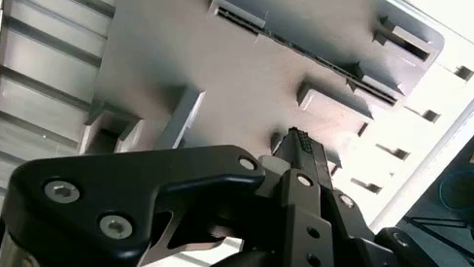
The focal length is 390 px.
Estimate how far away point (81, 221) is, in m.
0.072
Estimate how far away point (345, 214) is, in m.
0.121
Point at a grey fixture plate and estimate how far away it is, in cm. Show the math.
Pixel: (172, 45)
Edges: (105, 51), (438, 51)
Apparent span = 438 - 105 = 333 px
Physical span ≈ 23.2 cm
Depth = focal length · physical span / apparent span = 390 · 23.2 / 333 = 27.2 cm
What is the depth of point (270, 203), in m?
0.117
